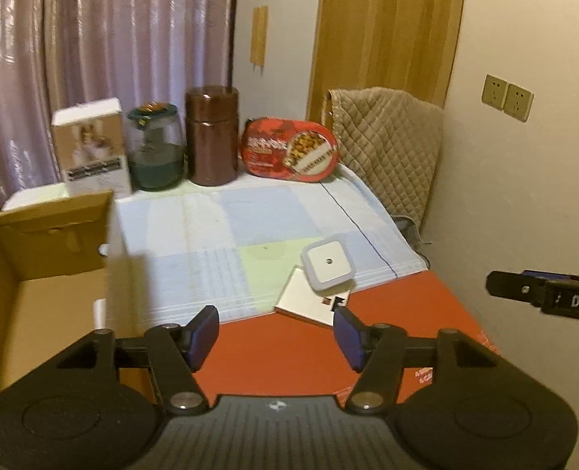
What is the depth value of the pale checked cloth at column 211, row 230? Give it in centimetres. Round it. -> ~51 centimetres.
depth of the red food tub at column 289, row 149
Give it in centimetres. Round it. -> ~63 centimetres.
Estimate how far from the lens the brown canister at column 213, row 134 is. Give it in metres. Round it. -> ~0.56 metres.
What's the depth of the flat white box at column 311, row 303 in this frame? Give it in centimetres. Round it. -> ~40 centimetres.
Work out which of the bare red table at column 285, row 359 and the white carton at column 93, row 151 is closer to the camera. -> The bare red table.
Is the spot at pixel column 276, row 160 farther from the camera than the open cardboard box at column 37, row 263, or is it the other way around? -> The spot at pixel column 276, row 160.
